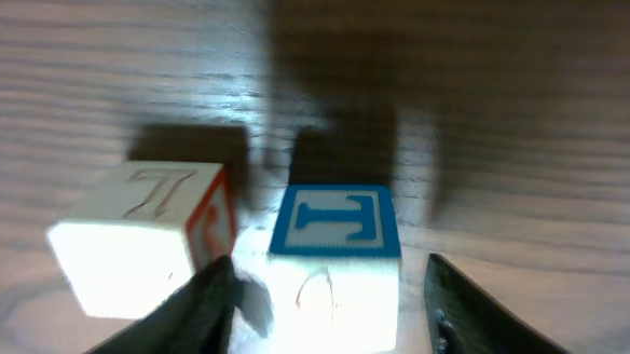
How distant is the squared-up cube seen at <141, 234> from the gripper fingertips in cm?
5 centimeters.
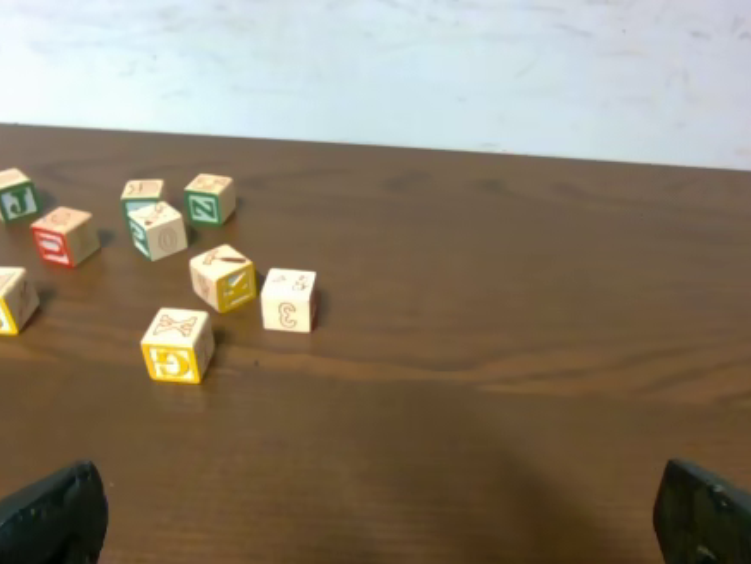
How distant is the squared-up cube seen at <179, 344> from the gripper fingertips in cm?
23 centimeters.
